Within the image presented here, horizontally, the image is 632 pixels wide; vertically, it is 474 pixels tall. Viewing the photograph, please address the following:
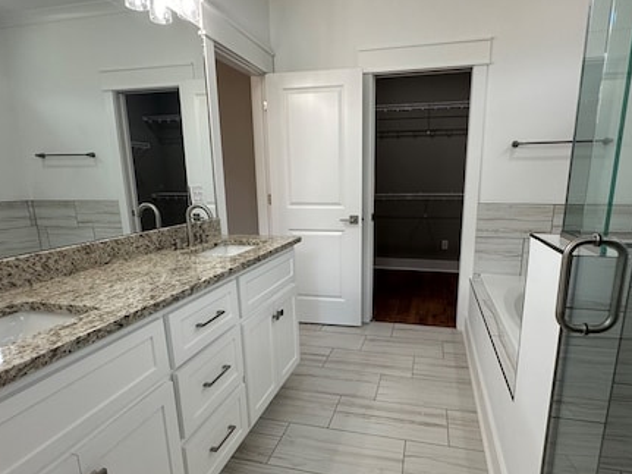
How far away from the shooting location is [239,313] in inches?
61.5

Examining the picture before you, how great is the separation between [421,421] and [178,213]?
1.70 metres

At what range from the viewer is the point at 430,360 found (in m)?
2.45

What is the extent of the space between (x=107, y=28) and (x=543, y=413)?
2.13 meters

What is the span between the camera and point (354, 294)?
2986 millimetres

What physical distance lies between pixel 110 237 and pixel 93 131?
0.43 m

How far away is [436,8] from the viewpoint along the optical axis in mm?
2676

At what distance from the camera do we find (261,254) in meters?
1.72

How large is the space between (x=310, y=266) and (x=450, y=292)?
5.87 feet

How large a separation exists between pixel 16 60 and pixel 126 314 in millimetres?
959

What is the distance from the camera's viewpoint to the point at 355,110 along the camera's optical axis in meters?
2.78

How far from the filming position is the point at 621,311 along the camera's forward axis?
92cm

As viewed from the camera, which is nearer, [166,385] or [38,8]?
[166,385]

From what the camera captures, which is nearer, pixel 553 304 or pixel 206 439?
pixel 553 304

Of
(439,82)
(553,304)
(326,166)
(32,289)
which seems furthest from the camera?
(439,82)

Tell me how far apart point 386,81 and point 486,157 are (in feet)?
7.10

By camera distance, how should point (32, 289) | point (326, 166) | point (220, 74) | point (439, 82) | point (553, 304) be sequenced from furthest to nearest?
point (439, 82) > point (220, 74) > point (326, 166) > point (32, 289) > point (553, 304)

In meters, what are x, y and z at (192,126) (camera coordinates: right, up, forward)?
(-0.66, 0.59, 2.14)

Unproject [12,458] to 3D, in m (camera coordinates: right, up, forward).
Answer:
(-0.58, -0.43, 0.73)

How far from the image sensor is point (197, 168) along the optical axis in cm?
220

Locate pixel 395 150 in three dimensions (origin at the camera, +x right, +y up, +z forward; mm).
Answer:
(1018, 1067, 4702)

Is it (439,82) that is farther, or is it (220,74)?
(439,82)

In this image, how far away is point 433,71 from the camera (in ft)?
9.07
